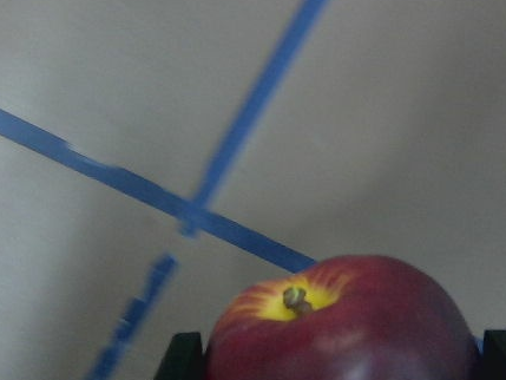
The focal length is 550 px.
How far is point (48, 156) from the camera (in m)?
0.239
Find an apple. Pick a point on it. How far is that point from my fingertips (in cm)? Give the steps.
Where the fingertips would meet: at (340, 350), depth ≈ 16.0 cm
Apple: at (354, 346), depth ≈ 13.8 cm
Forward = object depth − fingertip depth = 13.8 − 16.0 = -2.2 cm
Right of the fingertips ≈ 0.2 cm
Down from the fingertips ≈ -0.9 cm
Distance = √(forward² + right² + down²) = √((-2.2)² + 0.2² + (-0.9)²) = 2.4 cm
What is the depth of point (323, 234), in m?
0.254
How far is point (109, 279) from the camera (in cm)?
24.8
